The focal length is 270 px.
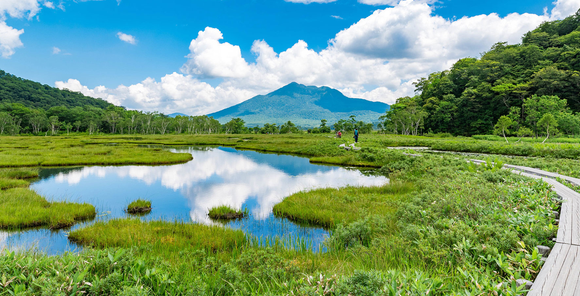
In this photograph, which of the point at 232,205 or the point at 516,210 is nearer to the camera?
the point at 516,210

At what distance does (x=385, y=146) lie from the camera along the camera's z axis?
3519 centimetres

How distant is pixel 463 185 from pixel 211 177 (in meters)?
15.7

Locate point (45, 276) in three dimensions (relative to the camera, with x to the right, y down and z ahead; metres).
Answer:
(-3.46, 1.82, 3.97)

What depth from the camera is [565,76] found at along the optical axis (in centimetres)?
5041

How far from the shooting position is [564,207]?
595cm

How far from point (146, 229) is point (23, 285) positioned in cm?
523

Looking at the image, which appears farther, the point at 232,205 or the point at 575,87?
the point at 575,87

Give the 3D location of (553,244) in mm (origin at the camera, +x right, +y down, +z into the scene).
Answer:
(4593, 1689, 4488)

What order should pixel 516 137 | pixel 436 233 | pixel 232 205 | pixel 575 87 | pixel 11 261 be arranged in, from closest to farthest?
pixel 11 261
pixel 436 233
pixel 232 205
pixel 516 137
pixel 575 87

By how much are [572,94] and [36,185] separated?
82341mm

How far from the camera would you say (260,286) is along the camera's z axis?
13.9ft

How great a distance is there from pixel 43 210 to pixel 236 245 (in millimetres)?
8026

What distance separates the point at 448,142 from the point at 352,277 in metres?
35.5

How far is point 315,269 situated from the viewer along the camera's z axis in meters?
5.39

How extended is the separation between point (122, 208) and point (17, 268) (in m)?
8.21

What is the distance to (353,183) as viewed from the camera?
52.8 ft

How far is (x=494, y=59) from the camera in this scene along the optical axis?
234ft

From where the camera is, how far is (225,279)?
14.5ft

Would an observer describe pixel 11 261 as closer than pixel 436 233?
Yes

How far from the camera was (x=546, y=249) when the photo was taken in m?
4.34

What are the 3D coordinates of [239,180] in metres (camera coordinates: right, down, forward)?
(-3.37, 2.21, 18.37)

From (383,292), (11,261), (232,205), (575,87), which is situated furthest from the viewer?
(575,87)
